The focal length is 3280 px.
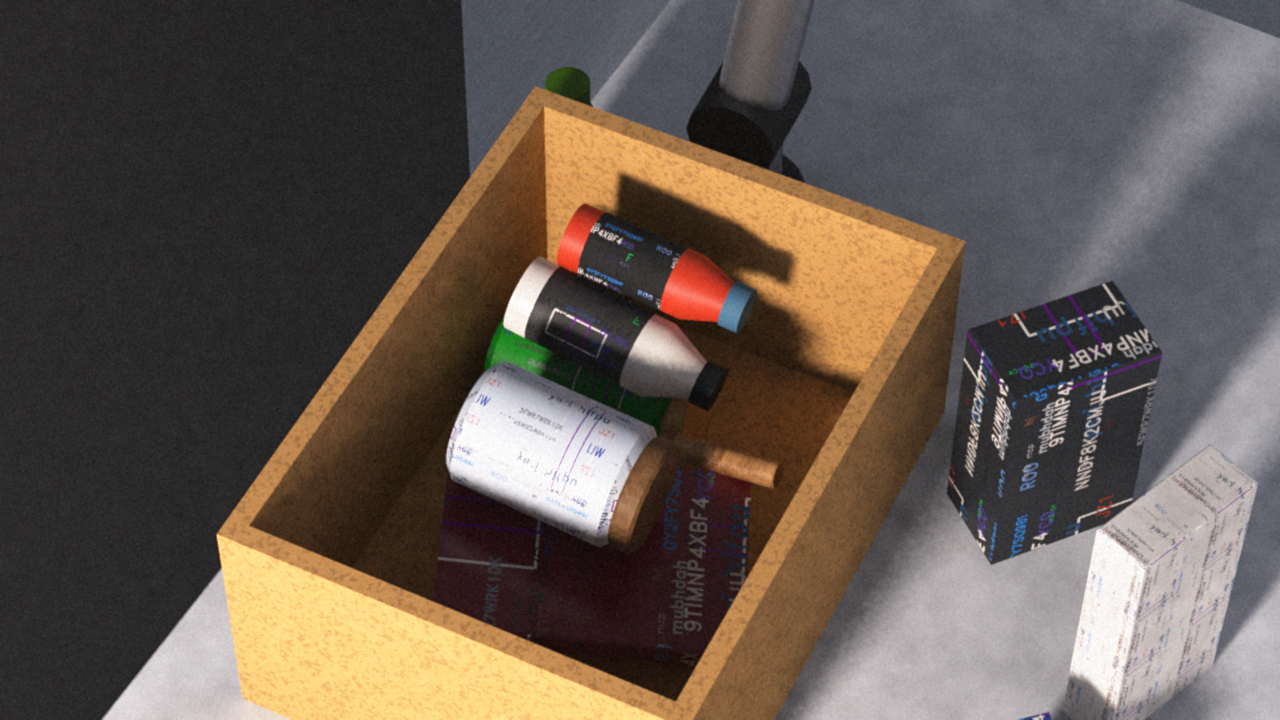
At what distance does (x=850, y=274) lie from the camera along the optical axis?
2.086m

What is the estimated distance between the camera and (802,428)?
2.152 metres

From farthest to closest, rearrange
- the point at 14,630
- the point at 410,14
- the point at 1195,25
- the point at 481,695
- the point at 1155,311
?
the point at 410,14 > the point at 14,630 > the point at 1195,25 > the point at 1155,311 > the point at 481,695

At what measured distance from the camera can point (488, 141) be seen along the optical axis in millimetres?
3328

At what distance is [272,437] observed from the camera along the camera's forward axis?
9.388ft

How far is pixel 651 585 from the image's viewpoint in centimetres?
200.3

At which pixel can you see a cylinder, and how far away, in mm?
[729, 461], 2042 mm

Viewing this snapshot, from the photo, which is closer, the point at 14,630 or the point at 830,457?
the point at 830,457

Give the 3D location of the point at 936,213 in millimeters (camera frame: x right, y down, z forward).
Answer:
(206, -102, 2278)

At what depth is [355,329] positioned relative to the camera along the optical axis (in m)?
2.932

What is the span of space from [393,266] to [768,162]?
2.771ft

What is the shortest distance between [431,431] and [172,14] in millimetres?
456

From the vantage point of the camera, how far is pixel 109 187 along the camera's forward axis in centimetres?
241.8

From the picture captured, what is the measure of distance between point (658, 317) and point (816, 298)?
118mm

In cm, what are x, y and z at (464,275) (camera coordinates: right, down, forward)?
(-11.1, -5.4, 207.9)

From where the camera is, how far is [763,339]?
217.5cm

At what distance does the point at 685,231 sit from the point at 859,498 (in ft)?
0.759

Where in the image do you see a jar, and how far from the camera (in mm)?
(562, 458), 1955 mm

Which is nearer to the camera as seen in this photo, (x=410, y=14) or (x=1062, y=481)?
(x=1062, y=481)
